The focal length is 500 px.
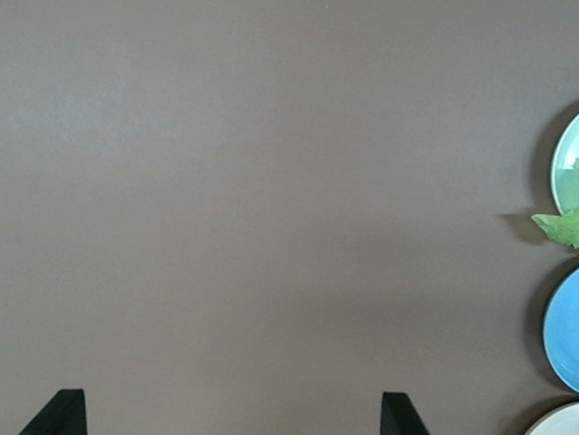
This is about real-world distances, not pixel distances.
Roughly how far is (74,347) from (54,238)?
0.145 m

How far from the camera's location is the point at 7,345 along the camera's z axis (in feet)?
2.043

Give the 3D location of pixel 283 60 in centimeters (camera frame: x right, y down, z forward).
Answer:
(-0.9, -19.3, 62.0)

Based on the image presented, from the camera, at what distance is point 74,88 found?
60.2 centimetres

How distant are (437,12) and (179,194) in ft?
1.282

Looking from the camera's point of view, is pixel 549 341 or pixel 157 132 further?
pixel 549 341

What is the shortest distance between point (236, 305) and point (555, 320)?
41.7cm

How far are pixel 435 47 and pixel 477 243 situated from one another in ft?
0.836

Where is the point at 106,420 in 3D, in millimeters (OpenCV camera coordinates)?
(-243, 269, 642)

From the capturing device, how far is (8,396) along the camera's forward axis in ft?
2.063

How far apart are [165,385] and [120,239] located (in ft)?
0.659

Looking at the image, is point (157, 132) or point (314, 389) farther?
point (314, 389)

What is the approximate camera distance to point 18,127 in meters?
0.601

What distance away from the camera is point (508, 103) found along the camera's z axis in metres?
0.649

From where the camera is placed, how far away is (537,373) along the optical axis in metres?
0.684

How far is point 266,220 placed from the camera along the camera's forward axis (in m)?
0.635

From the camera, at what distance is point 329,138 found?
0.633 meters

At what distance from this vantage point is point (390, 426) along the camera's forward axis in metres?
0.137

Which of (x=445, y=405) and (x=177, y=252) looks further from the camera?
(x=445, y=405)

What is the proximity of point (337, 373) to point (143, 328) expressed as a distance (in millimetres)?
261

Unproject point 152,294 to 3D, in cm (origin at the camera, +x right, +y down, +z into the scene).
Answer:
(-17.6, 9.9, 63.2)
